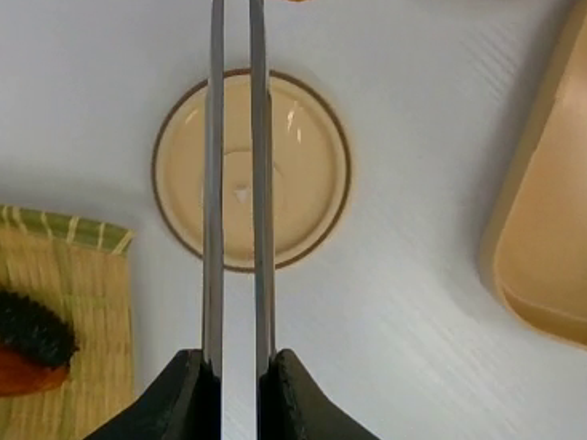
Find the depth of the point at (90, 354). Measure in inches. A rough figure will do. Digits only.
14
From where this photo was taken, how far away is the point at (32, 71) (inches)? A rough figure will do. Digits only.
14
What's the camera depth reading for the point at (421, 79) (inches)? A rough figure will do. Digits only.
14
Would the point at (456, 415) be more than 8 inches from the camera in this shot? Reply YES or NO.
YES
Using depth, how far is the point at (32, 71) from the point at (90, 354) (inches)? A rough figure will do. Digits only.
7
